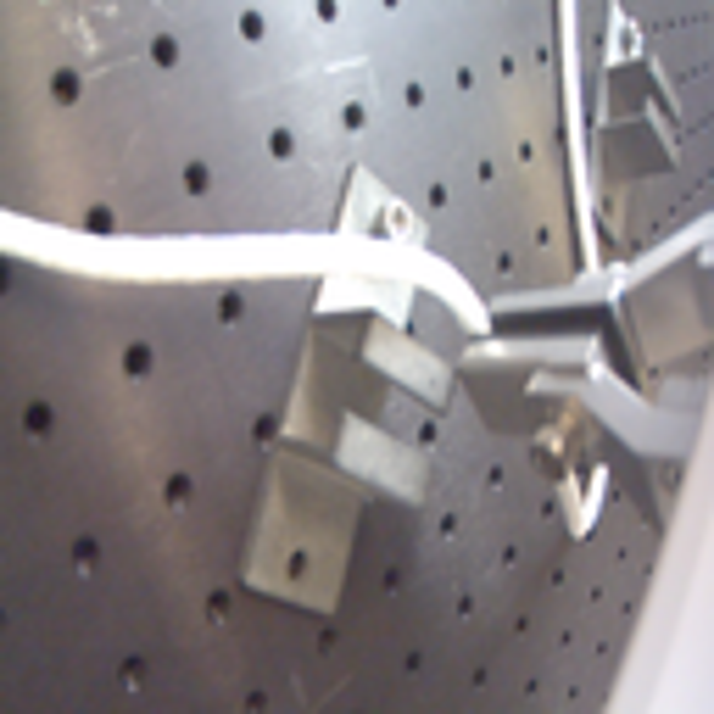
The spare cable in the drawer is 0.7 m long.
1. closest to cam between pixel (170, 276) and pixel (248, 387)? Answer in a sentence.
That's pixel (170, 276).
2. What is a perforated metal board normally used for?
Mounting parts and fixtures
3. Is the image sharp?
No, the image is somewhat blurry and low in resolution.
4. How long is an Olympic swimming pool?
50 metres
5. Looking at this photo, what's the depth of the metal fixture clip located at (343, 393)? Answer in a sentence.
I'd estimate 14.9 centimeters.
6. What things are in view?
Perforated metal board, metal brackets, white cable, gripper jaws
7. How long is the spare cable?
The spare cable is 0.7 m long.
8. What distance separates pixel (677, 75) from the metal fixture clip located at (343, 393)? Tell me briefly.
Approximately 27.3 centimeters.
9. Which object, pixel (376, 471) or pixel (677, 75), has more distance to the camera? Answer in a sentence.
That's pixel (677, 75).
